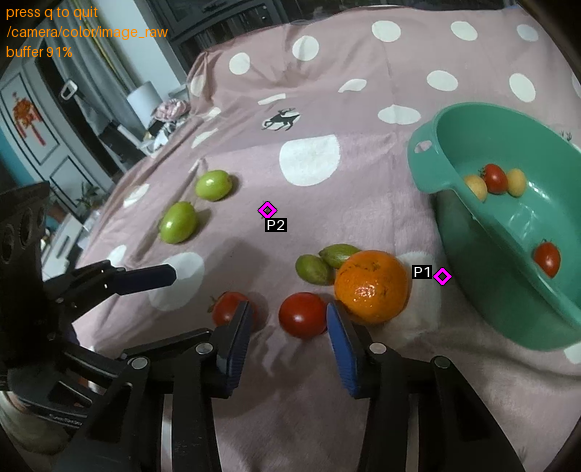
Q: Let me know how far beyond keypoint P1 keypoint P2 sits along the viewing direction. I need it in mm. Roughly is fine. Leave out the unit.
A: 122
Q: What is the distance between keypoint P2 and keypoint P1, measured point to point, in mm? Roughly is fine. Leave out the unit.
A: 169
